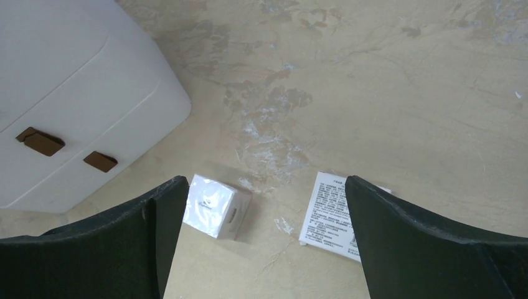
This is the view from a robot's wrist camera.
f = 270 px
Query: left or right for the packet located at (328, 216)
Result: Right.
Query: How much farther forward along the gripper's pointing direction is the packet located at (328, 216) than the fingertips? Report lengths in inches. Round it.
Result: 2 in.
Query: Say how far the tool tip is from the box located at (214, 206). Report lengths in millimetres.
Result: 154 mm.
